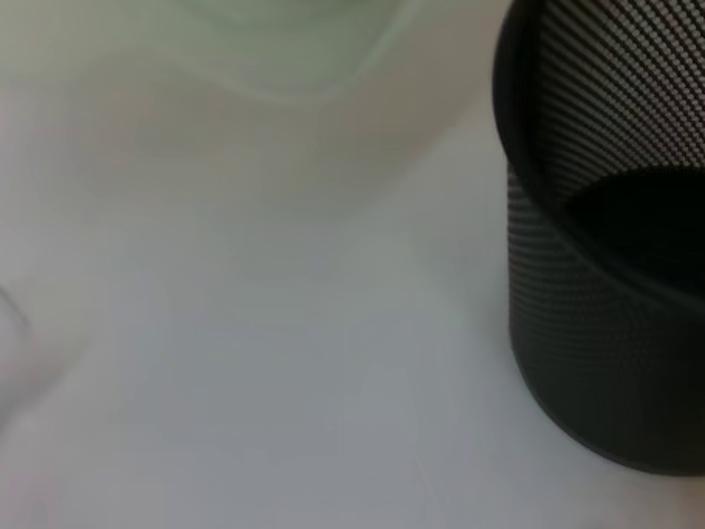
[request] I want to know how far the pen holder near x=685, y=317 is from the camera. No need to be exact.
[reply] Roughly 5 inches from the viewpoint.
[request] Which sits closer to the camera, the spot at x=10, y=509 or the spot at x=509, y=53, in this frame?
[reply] The spot at x=509, y=53, it seems.
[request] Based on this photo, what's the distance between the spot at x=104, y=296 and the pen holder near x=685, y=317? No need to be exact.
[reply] approx 7 inches
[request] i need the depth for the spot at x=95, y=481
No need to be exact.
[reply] It's 9 inches away.
